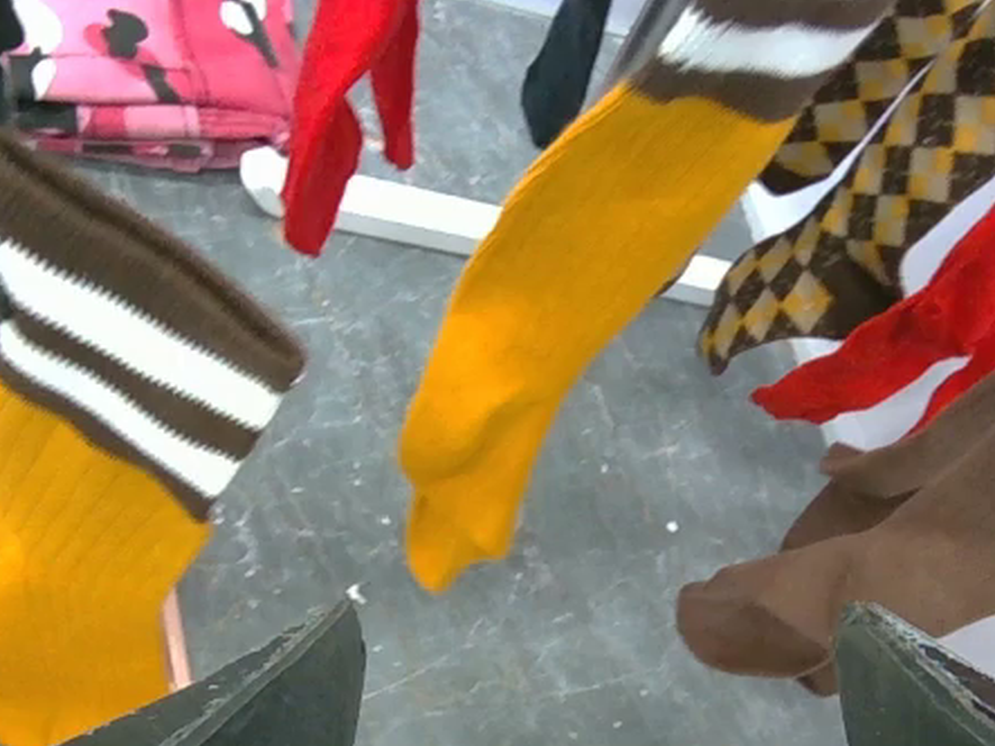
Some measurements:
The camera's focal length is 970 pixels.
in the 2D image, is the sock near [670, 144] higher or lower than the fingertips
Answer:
Higher.
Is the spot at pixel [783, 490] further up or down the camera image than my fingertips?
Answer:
Up.
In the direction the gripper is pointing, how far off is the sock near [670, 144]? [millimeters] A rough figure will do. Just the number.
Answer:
110
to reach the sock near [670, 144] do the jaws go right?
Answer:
Yes.
